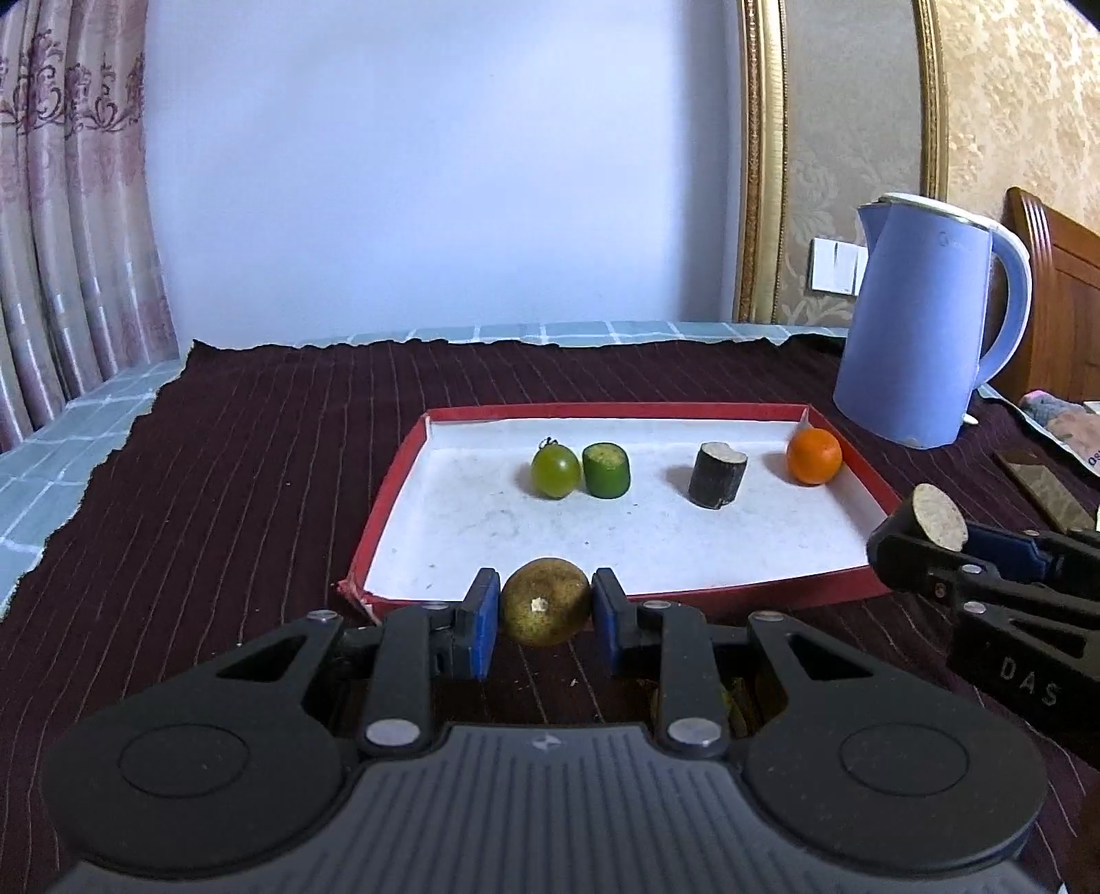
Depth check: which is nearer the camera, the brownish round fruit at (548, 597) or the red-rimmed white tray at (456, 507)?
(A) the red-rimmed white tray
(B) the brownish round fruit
B
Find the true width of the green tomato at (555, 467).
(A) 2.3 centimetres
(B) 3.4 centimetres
B
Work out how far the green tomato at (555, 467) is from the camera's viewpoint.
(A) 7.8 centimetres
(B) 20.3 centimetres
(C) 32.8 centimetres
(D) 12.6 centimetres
C
